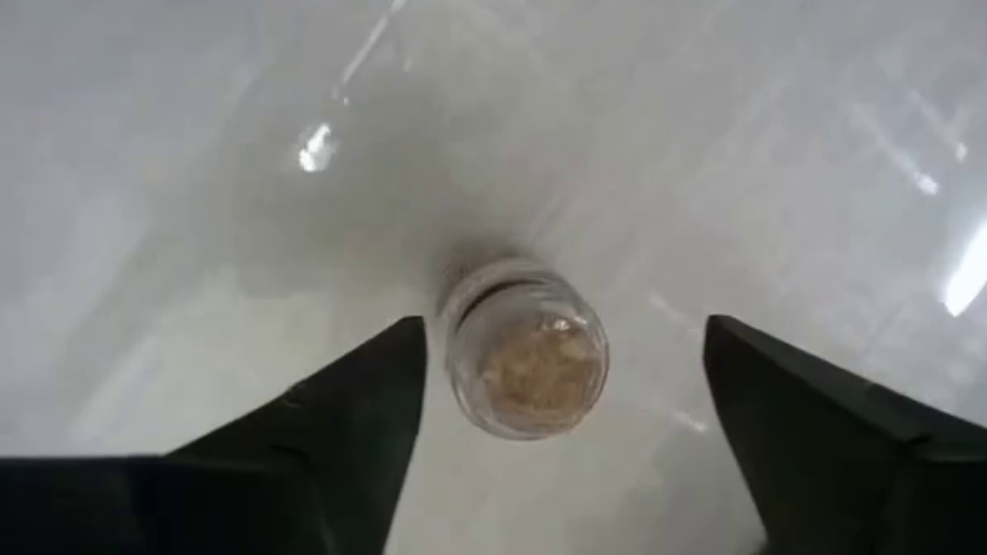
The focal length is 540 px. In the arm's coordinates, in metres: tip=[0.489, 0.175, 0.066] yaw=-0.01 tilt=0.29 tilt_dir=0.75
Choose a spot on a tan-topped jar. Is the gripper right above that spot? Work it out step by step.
Tan-topped jar: pixel (525, 348)
Where the gripper would land: (549, 315)
Gap right in the image ≈ -0.007 m
Gap up in the image ≈ -0.007 m
Image right, in the arm's axes = (cos(yaw), sin(yaw)) = (cos(-0.01), sin(-0.01)) = (1.000, -0.010)
Image up, in the arm's axes = (-sin(yaw), cos(yaw)) = (0.010, 1.000)
Move = gap right * image right + gap up * image up = -0.007 * (1.000, -0.010) + (-0.007) * (0.010, 1.000) = (-0.007, -0.007) m
Target = tip + move = (0.489, 0.175) + (-0.007, -0.007) = (0.482, 0.168) m
Length of the move = sqrt((-0.007)^2 + (-0.007)^2) = 0.010 m
Lined up (within 0.02 m)? 0.010 < 0.02, so yes
